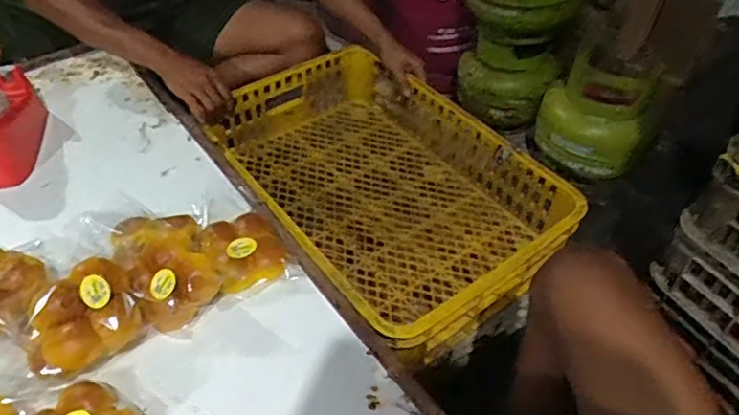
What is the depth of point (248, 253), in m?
0.776
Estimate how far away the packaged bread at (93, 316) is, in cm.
67.5
